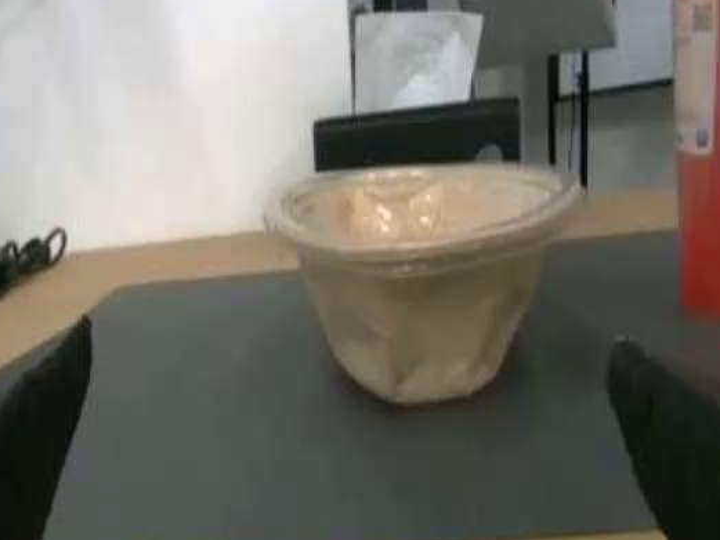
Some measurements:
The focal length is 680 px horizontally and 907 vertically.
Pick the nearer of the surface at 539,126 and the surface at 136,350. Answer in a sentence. Pretty sure it's the surface at 136,350.
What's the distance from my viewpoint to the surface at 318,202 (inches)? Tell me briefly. 16 inches or so.
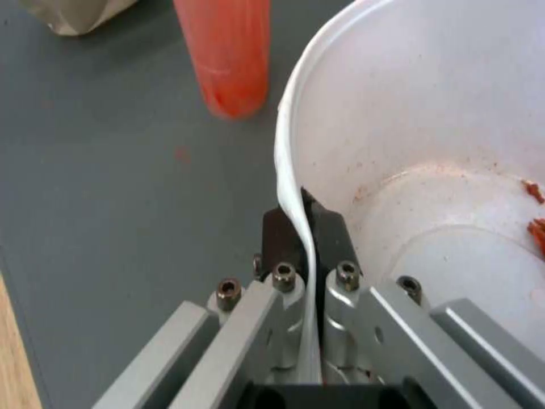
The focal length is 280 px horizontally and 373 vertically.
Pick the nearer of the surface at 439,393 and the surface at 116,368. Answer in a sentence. Pretty sure it's the surface at 439,393.
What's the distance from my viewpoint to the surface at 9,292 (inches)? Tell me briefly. 8 inches or so.
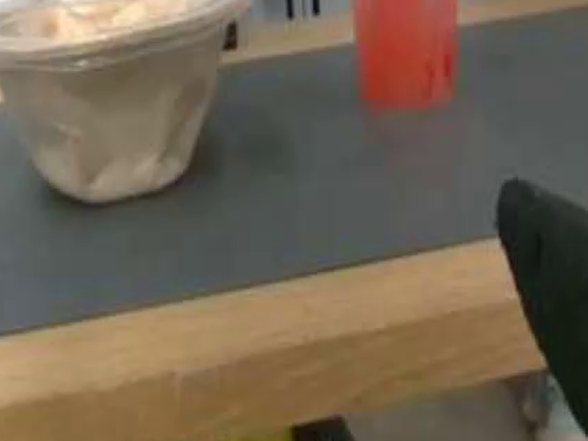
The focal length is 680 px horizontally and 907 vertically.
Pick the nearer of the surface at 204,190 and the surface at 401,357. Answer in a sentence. Pretty sure it's the surface at 401,357.
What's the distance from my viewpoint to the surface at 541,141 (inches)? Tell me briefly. 14 inches or so.
